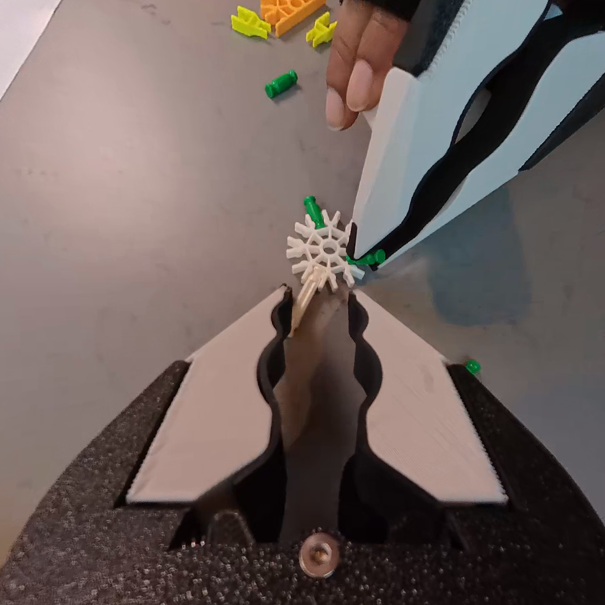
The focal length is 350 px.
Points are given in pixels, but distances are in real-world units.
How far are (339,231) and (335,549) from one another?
5.26 inches

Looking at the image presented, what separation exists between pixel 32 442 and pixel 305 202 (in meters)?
0.146

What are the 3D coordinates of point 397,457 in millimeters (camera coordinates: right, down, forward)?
(20, 31, 67)

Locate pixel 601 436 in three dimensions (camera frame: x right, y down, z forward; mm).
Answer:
(132, 59, 142)

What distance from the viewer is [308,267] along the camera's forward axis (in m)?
0.157

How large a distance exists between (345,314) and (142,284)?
0.088m

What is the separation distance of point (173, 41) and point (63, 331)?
157 mm

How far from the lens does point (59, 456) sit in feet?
0.442

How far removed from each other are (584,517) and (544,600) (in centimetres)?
1.9

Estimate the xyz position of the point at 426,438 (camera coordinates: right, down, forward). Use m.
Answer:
(0.027, 0.029, 0.071)

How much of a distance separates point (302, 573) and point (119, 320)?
0.133m

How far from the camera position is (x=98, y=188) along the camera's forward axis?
17.1 cm

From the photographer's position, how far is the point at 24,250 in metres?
0.160

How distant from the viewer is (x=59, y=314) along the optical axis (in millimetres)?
152

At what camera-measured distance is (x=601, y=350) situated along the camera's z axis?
6.08 inches

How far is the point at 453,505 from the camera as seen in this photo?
0.058m

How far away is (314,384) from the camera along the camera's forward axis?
0.146 m

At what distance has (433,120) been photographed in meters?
0.111
